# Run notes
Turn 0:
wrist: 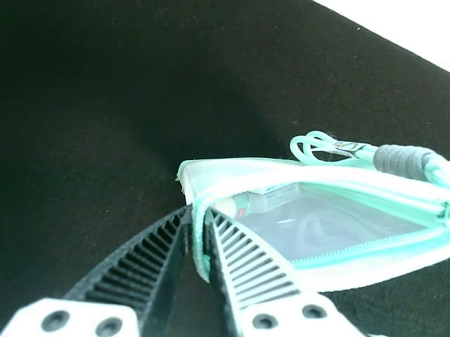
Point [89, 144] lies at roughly 27.1 centimeters from the camera.
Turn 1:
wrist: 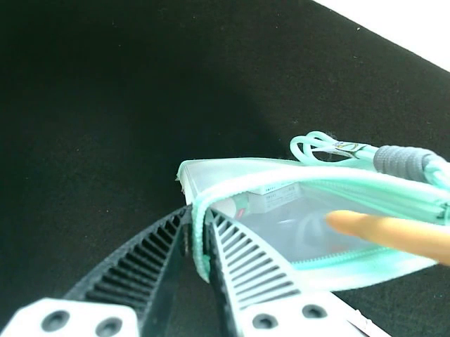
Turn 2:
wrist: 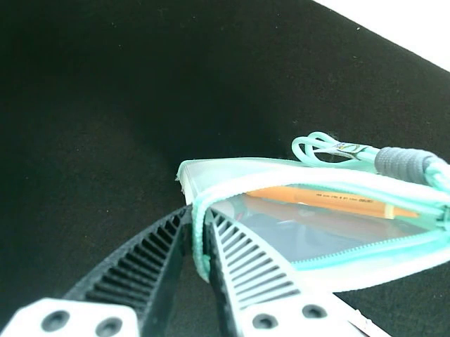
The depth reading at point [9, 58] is 27.2 centimeters.
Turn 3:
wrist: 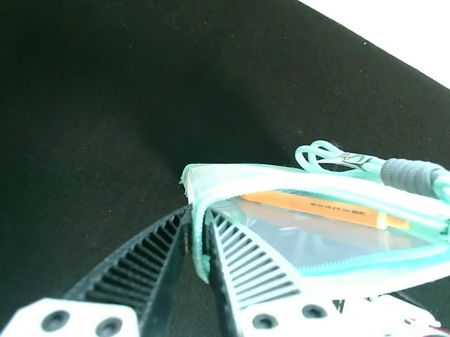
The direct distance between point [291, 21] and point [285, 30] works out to 1.0 centimeters.
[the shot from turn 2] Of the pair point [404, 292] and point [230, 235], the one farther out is point [404, 292].
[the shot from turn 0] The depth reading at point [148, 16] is 28.2 centimeters.
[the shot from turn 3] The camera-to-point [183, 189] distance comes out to 26.4 centimeters.
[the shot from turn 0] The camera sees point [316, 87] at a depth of 28.7 centimeters.
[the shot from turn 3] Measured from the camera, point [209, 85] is 27.1 centimeters away.
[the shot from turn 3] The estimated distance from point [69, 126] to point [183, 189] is 10.5 centimeters.
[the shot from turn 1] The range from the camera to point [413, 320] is 27.8 centimeters.
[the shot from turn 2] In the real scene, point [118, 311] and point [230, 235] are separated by 4.7 centimeters, point to point.
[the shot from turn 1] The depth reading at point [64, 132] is 27.0 centimeters.
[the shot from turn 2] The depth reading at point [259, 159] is 26.8 centimeters.
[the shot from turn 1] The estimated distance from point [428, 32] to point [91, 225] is 35.3 centimeters.
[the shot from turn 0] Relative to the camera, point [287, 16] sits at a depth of 29.1 centimeters.
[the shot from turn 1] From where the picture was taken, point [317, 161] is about 27.8 centimeters away.
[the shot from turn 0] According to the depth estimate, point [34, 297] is 25.9 centimeters from the camera.
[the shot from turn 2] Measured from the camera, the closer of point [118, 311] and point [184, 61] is point [118, 311].
